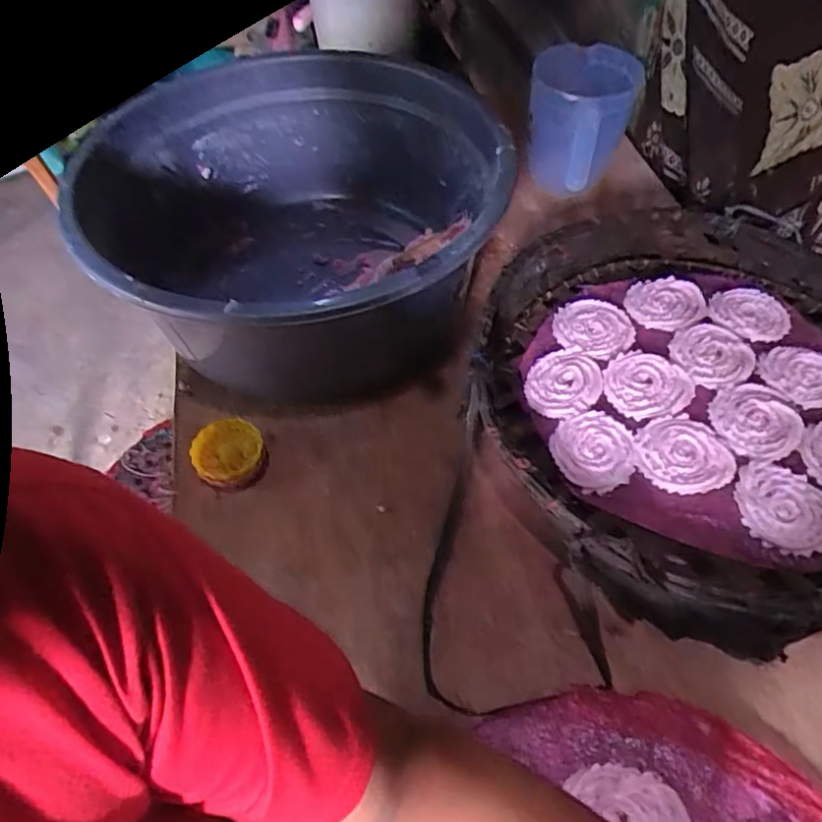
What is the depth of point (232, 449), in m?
0.53
